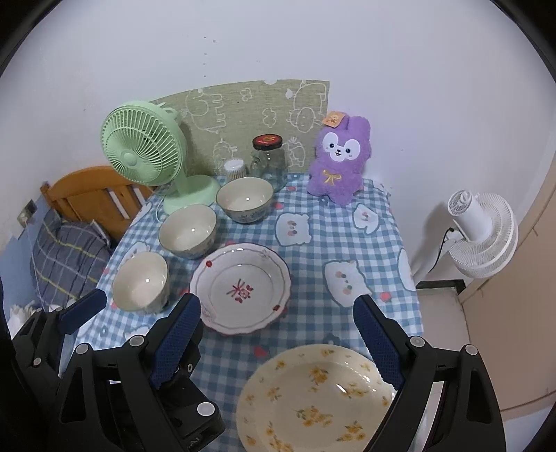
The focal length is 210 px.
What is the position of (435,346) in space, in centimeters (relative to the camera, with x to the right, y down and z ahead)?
(89.5, 60.2, 84.2)

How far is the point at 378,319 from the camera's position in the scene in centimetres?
8.5

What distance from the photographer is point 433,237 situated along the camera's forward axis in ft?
2.420

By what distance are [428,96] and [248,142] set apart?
0.520 metres

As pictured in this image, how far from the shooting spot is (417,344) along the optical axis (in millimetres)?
64

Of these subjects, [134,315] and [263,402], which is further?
[134,315]

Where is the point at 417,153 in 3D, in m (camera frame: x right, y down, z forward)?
(0.412, -0.250, 0.492)

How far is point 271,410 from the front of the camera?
219 mm

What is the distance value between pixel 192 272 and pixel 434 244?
95.1cm

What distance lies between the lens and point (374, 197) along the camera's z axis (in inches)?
20.65

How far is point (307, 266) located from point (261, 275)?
0.293 ft

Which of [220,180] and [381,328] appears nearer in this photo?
[381,328]

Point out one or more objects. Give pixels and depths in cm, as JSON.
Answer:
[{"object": "blue checked cloth", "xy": [312, 253], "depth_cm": 42.3}]

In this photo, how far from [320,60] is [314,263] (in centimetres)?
45.7

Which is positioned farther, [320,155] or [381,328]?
[320,155]

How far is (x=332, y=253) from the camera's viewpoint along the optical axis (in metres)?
0.421

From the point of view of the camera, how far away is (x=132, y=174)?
1.228ft

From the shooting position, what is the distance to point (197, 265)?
0.418m
